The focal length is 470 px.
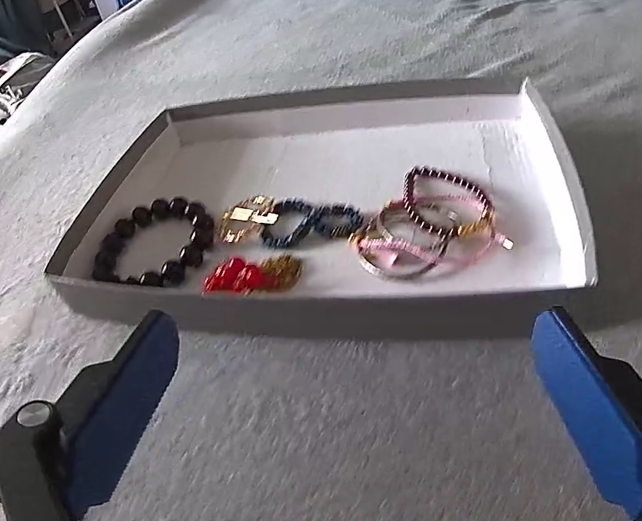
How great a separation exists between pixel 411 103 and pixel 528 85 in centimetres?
8.7

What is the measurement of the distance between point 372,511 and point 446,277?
124 mm

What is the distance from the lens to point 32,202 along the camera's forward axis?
376 millimetres

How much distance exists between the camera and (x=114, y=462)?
0.080m

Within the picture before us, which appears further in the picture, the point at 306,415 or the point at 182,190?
the point at 182,190

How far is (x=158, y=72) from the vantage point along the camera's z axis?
531 millimetres

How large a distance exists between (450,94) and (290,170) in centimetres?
12.8

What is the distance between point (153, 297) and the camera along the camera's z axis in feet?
0.742

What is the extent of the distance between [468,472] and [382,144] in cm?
23.2

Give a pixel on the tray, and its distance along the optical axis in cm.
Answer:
(576, 192), 21.3 cm

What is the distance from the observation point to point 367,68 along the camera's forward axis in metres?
0.428

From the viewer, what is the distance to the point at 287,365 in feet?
0.734

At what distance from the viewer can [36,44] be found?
1657 millimetres

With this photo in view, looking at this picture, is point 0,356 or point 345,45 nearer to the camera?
point 0,356

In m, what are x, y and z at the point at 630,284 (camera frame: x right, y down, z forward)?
(0.158, 0.018, 0.207)

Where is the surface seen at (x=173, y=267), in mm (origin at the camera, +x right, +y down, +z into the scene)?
(-86, 5, 269)

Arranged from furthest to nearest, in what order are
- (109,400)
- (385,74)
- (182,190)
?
1. (385,74)
2. (182,190)
3. (109,400)

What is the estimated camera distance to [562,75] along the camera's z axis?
0.363 meters
